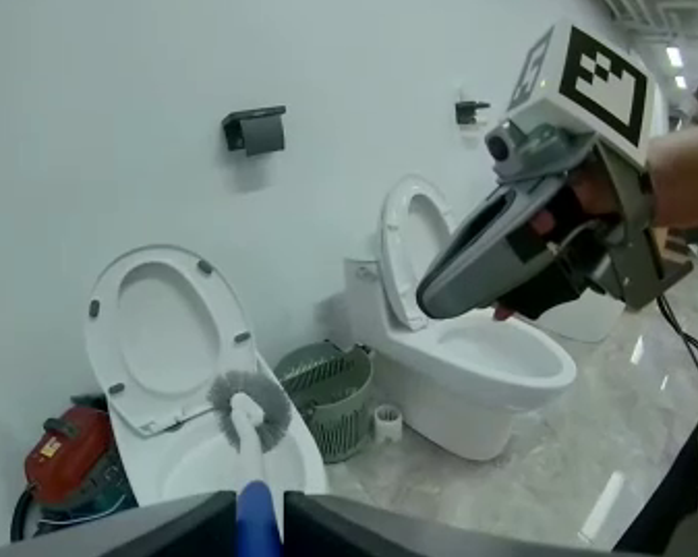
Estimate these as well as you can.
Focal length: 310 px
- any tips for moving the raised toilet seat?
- hold it by the edge and lower it slowly so it doesn't slam down.
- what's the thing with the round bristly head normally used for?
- it's normally used for scrubbing toilets clean.
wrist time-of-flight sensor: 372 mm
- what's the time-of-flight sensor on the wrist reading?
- it's reading 372 mm.
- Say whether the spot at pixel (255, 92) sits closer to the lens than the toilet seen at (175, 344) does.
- no
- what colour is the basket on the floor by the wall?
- the basket is a greyish green.
